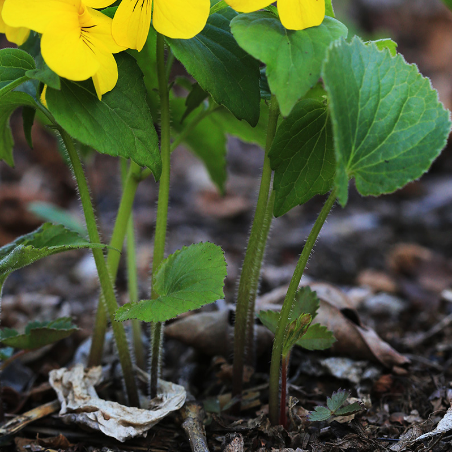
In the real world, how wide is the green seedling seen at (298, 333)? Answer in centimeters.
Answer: 1.5
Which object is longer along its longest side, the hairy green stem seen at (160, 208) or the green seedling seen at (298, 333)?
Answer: hairy green stem
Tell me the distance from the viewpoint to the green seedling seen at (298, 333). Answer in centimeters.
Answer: 15.2
